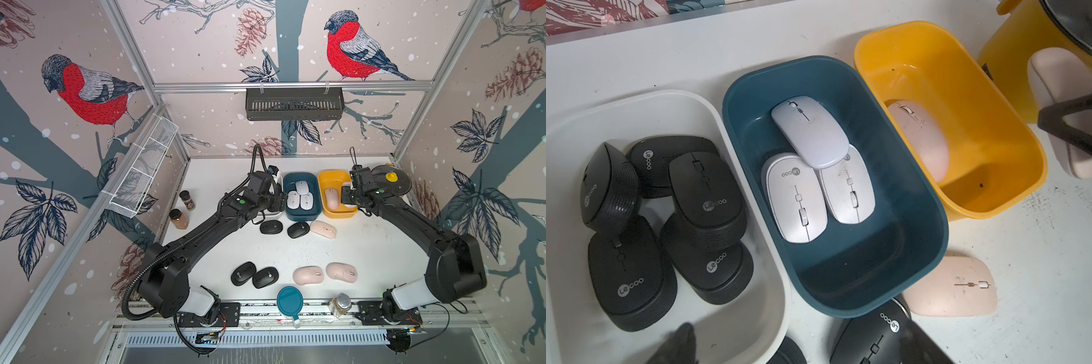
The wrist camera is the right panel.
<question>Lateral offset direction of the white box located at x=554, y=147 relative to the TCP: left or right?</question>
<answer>left</answer>
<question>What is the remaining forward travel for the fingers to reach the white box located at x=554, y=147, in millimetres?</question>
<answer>around 162 millimetres</answer>
